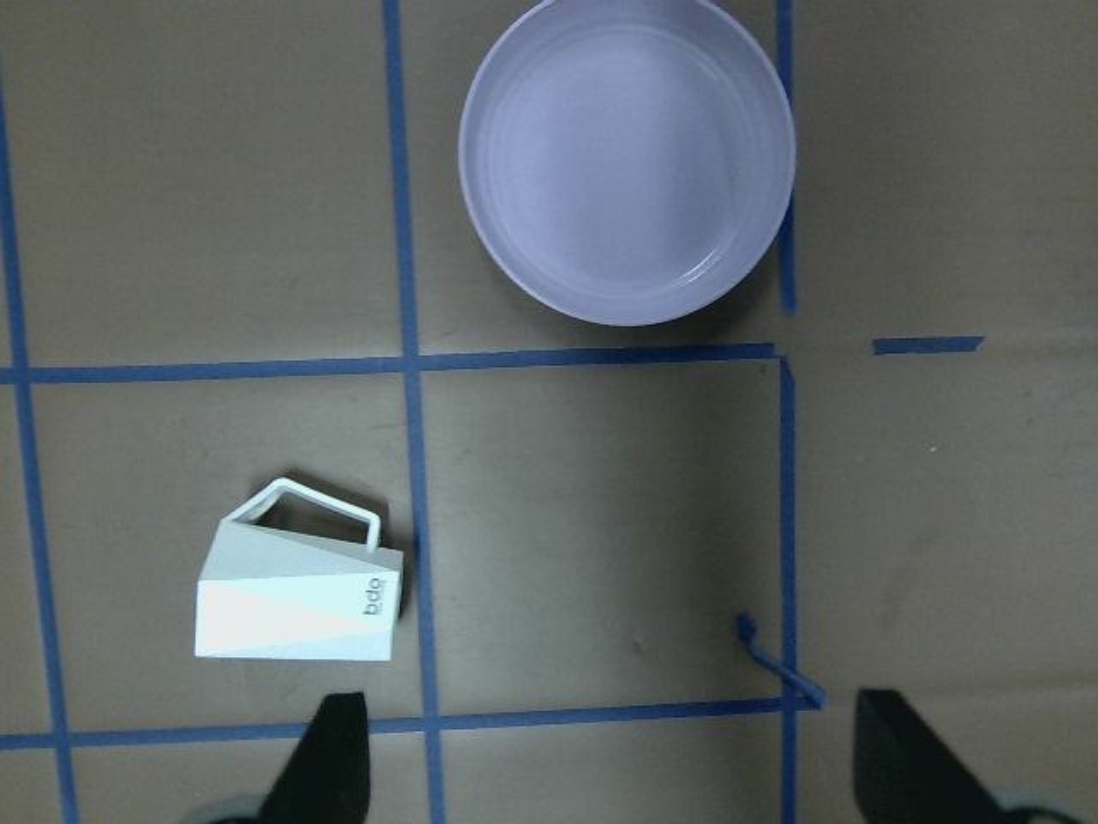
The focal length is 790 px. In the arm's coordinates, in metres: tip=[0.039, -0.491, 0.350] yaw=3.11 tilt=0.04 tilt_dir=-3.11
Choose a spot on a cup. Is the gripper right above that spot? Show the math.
Cup: at (295, 615)
Where the gripper would land: (549, 447)
Gap right in the picture ≈ -0.145 m
Gap up in the picture ≈ -0.082 m
Picture right, in the arm's axes = (cos(yaw), sin(yaw)) = (cos(3.11), sin(3.11)) = (-1.000, 0.032)
Picture up, in the arm's axes = (-sin(yaw), cos(yaw)) = (-0.032, -1.000)
Move = gap right · picture right + gap up · picture up = -0.145 · (-1.000, 0.032) + (-0.082) · (-0.032, -1.000) = (0.148, 0.077) m
Goal = tip + move = (0.039, -0.491) + (0.148, 0.077) = (0.187, -0.414) m
Length of the move = √(0.148² + 0.077²) = 0.167 m
Lined up (within 0.02 m)? 0.167 ≥ 0.02, so no
